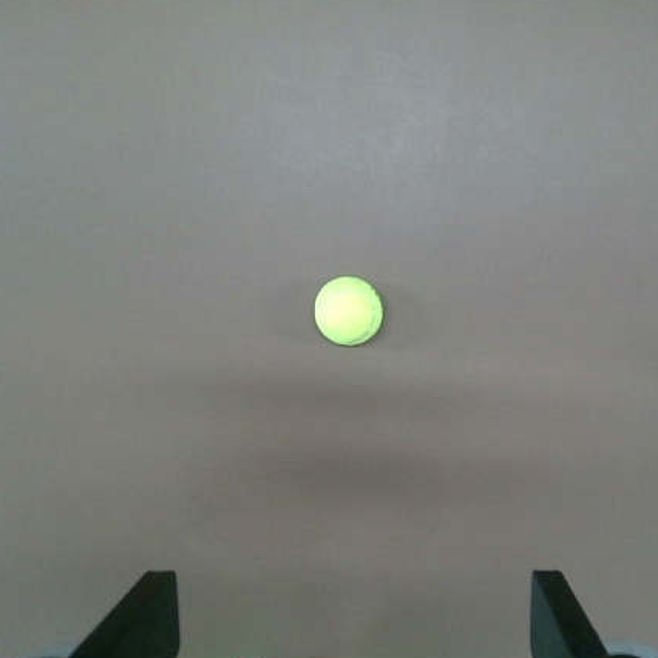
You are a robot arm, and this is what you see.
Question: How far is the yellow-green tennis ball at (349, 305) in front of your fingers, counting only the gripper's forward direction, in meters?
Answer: 0.397 m

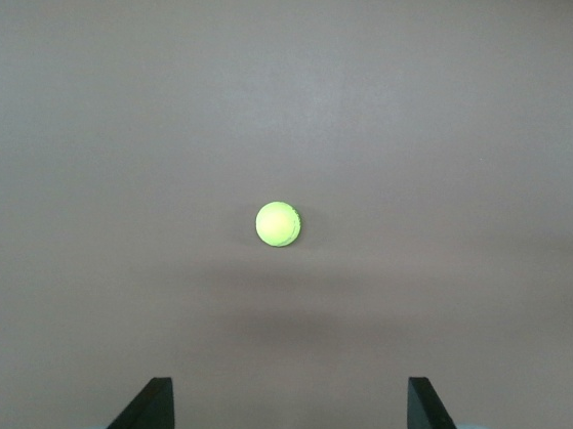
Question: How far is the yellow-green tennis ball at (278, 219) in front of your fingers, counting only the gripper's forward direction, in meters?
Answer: 0.405 m

